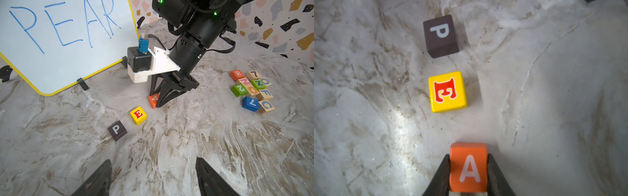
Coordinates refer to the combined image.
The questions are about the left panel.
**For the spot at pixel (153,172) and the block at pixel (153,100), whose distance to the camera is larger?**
The block at pixel (153,100)

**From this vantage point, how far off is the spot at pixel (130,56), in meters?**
0.165 m

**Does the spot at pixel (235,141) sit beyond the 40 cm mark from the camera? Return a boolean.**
False

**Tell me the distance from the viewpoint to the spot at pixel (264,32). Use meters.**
0.481 m

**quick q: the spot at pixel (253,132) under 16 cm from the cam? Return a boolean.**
False

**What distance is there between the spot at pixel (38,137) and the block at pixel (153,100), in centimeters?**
25.9 cm

